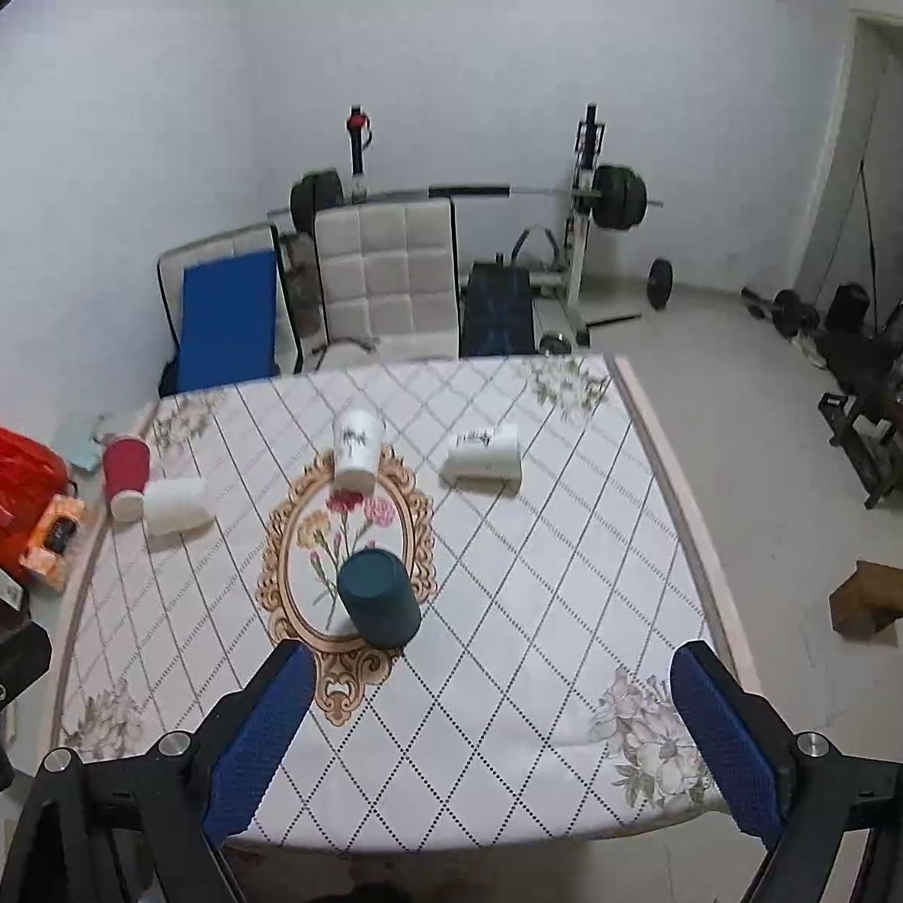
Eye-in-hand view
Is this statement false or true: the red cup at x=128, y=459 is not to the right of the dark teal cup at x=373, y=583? true
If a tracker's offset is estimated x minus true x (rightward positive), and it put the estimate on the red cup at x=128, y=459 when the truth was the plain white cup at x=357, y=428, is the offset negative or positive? negative
